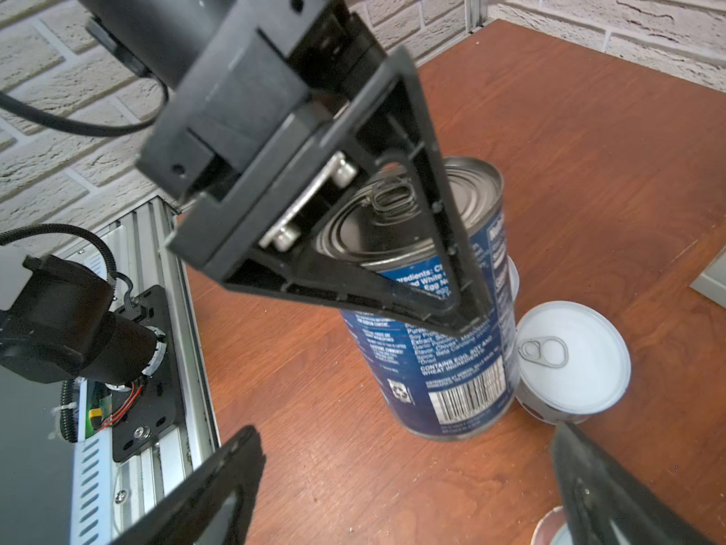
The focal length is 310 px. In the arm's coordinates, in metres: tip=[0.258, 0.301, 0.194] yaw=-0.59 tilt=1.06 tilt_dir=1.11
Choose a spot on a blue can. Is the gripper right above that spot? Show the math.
Blue can: pixel (413, 382)
Spot straight below the gripper: (454, 463)
Gap right in the picture ≈ -0.002 m
Gap up in the picture ≈ 0.024 m
Picture right, in the arm's axes = (cos(yaw), sin(yaw)) = (cos(-0.59), sin(-0.59)) = (0.831, -0.556)
Picture up, in the arm's axes = (-sin(yaw), cos(yaw)) = (0.556, 0.831)
Move = gap right * picture right + gap up * picture up = -0.002 * (0.831, -0.556) + 0.024 * (0.556, 0.831) = (0.012, 0.021) m
Target = tip + move = (0.258, 0.301) + (0.012, 0.021) = (0.270, 0.322) m
Length of the move = sqrt(0.012^2 + 0.021^2) = 0.024 m
Lined up (within 0.02 m)? 0.024 >= 0.02, so no
